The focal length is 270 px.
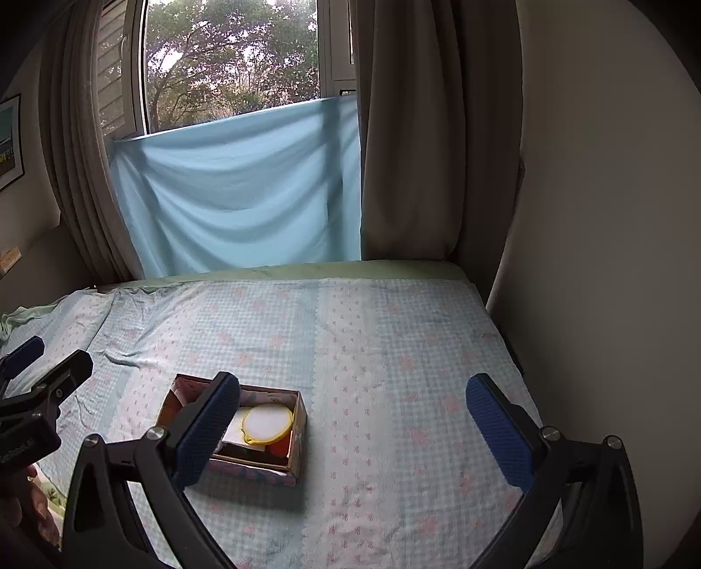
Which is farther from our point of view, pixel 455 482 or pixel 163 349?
pixel 163 349

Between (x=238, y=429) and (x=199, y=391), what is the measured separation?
0.512 feet

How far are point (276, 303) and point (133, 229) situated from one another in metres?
1.05

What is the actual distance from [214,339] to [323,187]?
0.75 m

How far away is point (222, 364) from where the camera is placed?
26.84 inches

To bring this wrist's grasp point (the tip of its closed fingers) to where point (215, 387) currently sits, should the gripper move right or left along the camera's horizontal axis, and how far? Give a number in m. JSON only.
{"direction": "left", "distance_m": 0.058}

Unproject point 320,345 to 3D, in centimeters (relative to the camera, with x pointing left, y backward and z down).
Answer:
(8.3, -73.1, 12.6)

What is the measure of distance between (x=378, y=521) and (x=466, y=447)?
0.805ft

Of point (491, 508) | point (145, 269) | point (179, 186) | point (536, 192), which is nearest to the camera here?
point (491, 508)

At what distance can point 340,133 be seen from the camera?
925mm

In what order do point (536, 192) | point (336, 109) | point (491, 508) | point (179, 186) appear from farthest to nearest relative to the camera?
point (179, 186), point (336, 109), point (536, 192), point (491, 508)

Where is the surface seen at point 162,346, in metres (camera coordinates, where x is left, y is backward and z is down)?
(0.622, -0.726, 0.154)

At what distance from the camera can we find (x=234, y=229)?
1164 mm

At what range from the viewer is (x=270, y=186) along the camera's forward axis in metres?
1.05

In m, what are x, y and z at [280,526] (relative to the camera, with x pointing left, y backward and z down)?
(0.135, -0.368, 0.438)

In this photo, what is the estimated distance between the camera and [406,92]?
2.091 ft

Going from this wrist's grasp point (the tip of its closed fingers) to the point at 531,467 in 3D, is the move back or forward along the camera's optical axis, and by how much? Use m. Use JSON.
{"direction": "back", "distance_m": 0.071}

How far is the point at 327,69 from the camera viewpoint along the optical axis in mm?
753

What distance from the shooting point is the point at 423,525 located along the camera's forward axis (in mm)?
362

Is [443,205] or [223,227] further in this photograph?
[223,227]

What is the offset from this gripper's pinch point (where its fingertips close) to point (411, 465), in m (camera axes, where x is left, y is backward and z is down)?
(-0.124, -0.340, 0.305)

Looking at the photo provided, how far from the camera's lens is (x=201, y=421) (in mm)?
80

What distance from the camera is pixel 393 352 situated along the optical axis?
704 mm

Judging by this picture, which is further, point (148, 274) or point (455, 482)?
point (148, 274)

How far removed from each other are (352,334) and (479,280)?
63.5cm

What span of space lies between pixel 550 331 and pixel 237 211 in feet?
4.33

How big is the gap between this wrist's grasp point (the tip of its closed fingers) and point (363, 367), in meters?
0.56
